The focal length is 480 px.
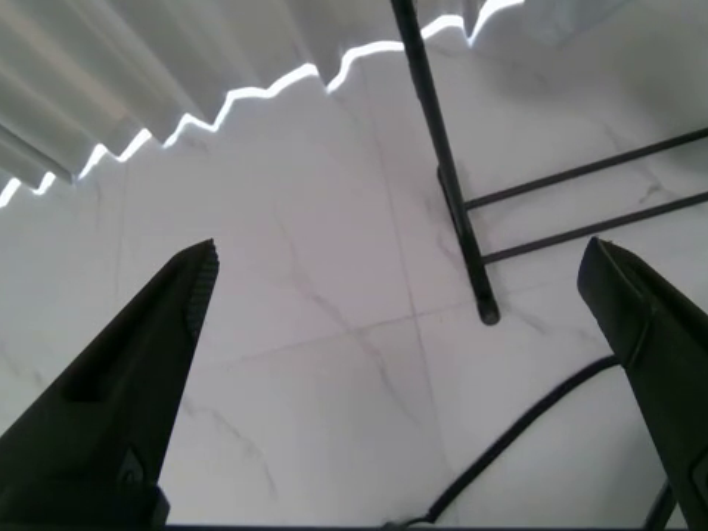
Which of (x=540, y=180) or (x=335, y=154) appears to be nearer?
(x=540, y=180)

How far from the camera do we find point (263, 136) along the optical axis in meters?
1.383

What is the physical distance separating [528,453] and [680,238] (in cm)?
52.7

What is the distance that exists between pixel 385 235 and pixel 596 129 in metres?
0.544

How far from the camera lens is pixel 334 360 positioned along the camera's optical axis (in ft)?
3.507

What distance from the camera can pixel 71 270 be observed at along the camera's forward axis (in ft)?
4.656

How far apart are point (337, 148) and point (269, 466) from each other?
0.803 meters

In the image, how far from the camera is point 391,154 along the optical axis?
4.051 feet

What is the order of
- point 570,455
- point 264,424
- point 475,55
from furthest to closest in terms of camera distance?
point 475,55 → point 264,424 → point 570,455

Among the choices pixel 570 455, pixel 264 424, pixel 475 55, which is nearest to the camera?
pixel 570 455

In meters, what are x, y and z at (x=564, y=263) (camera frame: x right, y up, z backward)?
(0.440, 0.005, -0.997)

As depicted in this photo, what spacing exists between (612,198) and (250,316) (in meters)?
0.868

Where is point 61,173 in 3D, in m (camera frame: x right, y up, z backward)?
(-0.924, 0.292, -1.515)

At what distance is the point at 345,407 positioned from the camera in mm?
1014

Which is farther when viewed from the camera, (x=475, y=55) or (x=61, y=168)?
(x=61, y=168)

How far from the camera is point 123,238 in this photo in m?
1.401

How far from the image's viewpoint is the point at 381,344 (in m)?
1.048

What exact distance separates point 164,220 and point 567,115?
3.614ft

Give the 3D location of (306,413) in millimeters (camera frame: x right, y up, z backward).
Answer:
(-103, -320, -1036)

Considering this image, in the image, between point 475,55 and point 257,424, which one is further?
point 475,55

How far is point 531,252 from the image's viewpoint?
3.369 feet

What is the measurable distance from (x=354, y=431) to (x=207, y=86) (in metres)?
1.032

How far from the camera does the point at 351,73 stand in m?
1.381
